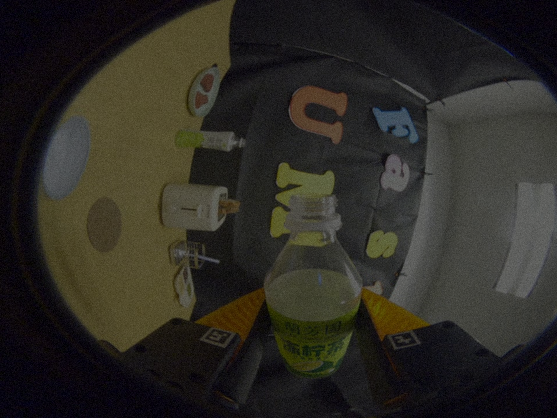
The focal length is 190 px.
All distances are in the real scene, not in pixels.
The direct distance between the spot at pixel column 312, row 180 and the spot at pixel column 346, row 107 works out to 0.499 metres.
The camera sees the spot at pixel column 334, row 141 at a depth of 0.825 metres.
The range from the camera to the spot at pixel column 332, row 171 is 0.869 metres.
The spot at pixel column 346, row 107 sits 0.794 metres from the camera.
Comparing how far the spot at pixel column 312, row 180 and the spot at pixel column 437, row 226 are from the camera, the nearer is the spot at pixel column 312, row 180.
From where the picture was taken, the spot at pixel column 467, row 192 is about 0.950 metres away.
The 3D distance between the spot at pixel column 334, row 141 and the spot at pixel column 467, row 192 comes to 1.328 metres.
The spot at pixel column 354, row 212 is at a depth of 0.942 metres.
